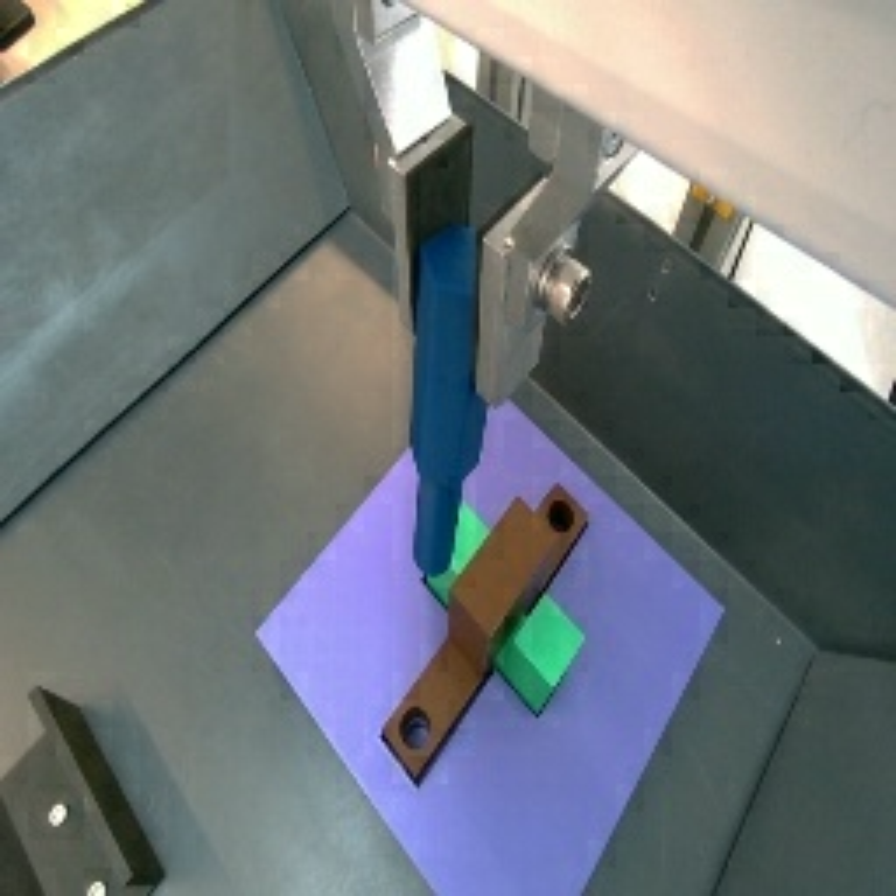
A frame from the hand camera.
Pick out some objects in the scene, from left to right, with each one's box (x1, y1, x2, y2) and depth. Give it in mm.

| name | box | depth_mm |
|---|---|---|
| black metal bracket | [0, 690, 164, 896] | 365 |
| purple square sheet | [259, 406, 721, 896] | 331 |
| brown bracket | [382, 486, 588, 784] | 308 |
| green block | [427, 504, 490, 609] | 340 |
| green block | [497, 595, 584, 714] | 313 |

